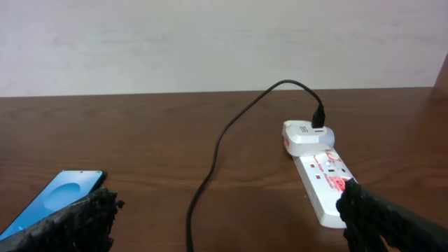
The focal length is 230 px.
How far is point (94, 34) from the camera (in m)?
0.548
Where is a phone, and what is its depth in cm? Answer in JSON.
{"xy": [73, 183], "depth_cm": 32.7}
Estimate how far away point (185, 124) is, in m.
0.477
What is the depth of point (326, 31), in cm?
54.1
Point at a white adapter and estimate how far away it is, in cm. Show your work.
Location: (324, 172)
Opposite edges: (302, 180), (342, 162)
Apparent size = √((342 − 302)² + (180 − 162)²) = 44 px
Physical size ≈ 6.3 cm
Depth = focal length × physical size ÷ apparent size = 230 × 6.3 ÷ 44 = 32.9 cm
